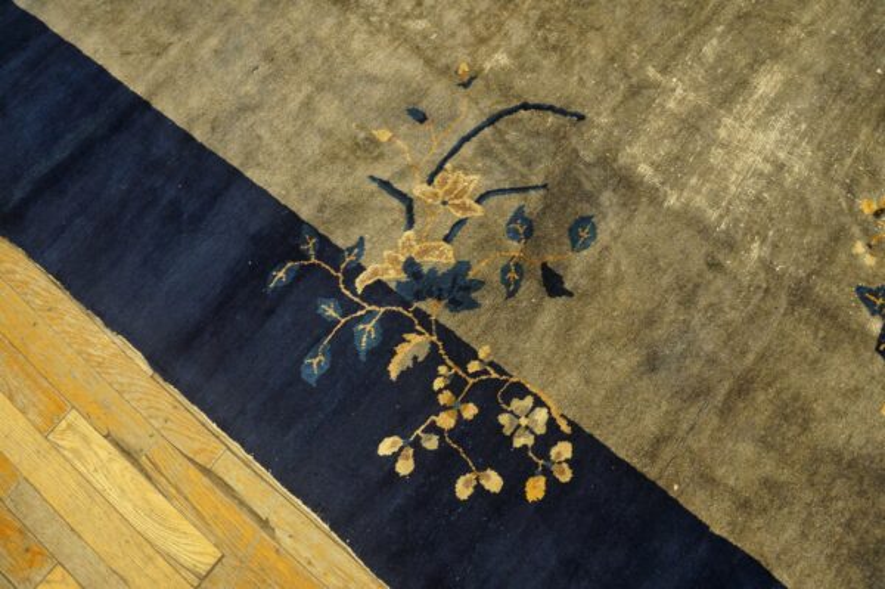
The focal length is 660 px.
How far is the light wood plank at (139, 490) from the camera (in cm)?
104.3
